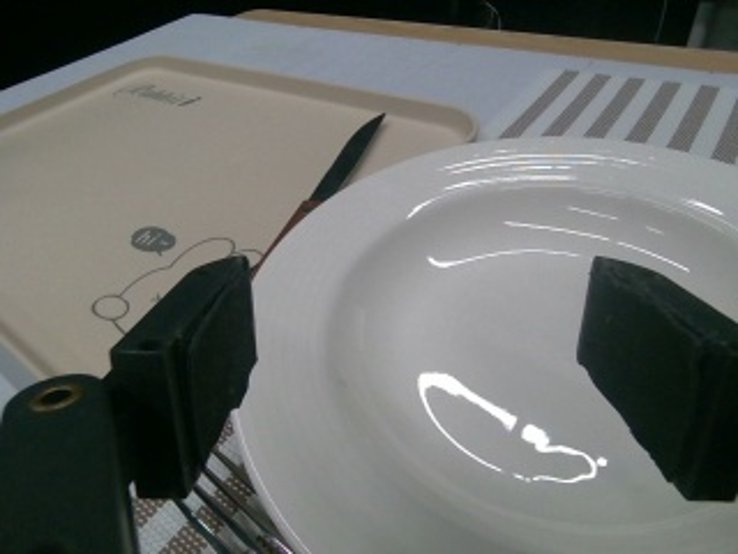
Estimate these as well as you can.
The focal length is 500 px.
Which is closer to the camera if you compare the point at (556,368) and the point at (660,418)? The point at (660,418), it seems.
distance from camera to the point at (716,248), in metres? Depth: 0.182 m.
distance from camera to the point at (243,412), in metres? 0.144 m from the camera.
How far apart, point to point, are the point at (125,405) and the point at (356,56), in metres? Just about 0.441 m.
